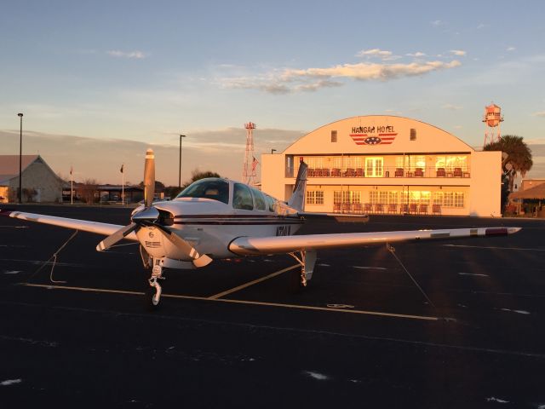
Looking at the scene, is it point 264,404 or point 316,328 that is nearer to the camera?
point 264,404

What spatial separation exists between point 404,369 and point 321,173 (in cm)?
5350

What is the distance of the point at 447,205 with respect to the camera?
55719 mm

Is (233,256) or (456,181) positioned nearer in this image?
(233,256)

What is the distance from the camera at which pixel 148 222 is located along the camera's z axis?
7.96 metres

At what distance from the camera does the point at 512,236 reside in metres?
29.6

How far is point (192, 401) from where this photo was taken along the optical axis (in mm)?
4672

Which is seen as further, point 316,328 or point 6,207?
point 6,207

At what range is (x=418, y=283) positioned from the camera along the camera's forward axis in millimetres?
12109

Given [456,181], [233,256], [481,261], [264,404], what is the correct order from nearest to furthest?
[264,404], [233,256], [481,261], [456,181]

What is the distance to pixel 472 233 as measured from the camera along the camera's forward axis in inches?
328

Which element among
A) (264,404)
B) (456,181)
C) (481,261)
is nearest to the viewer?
(264,404)

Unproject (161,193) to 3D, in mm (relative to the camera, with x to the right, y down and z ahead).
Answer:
(-2480, -238, 10602)

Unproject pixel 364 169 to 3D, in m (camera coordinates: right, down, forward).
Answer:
(11.25, -4.24, 58.38)

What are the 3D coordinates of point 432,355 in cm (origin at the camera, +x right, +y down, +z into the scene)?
(210, 199, 625)

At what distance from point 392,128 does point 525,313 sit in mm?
49085

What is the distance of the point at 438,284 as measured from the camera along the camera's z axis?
11992mm

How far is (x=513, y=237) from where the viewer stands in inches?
1144

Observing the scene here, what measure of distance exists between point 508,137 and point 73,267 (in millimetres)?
72220

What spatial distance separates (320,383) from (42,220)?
9.78m

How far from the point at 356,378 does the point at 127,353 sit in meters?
2.91

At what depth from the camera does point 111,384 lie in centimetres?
506

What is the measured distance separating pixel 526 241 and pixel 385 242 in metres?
20.4
